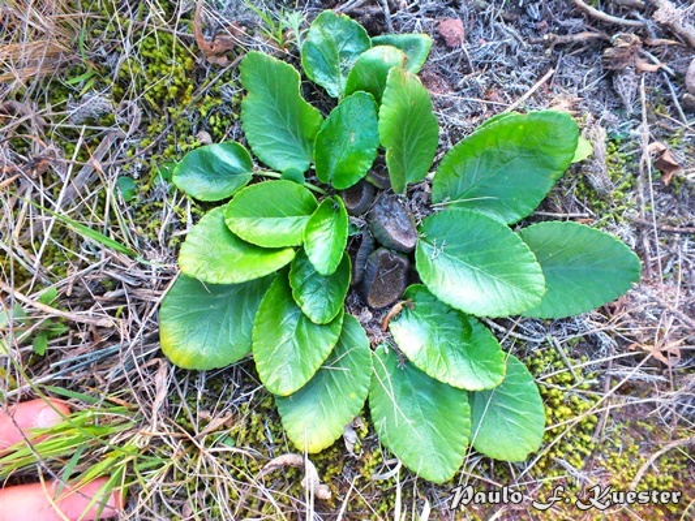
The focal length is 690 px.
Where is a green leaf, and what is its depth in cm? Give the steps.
Pixel: (507, 164)
Opposite edges: (433, 201), (576, 129)
Size in pixels = √((576 - 433)² + (201 - 129)²) = 160 px
Actual size ≈ 5.6 cm
Distance from the camera = focal length × actual size / size in pixels = 690 × 5.6 / 160 = 24.1 cm
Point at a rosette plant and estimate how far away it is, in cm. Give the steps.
Pixel: (308, 262)
Opposite edges: (241, 121), (543, 407)
Size in pixels = √((543 - 241)² + (407 - 121)²) = 416 px
Actual size ≈ 14.7 cm
Distance from the camera = focal length × actual size / size in pixels = 690 × 14.7 / 416 = 24.4 cm
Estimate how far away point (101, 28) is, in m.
0.264
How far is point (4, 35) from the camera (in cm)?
25.7
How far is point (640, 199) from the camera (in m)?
0.268
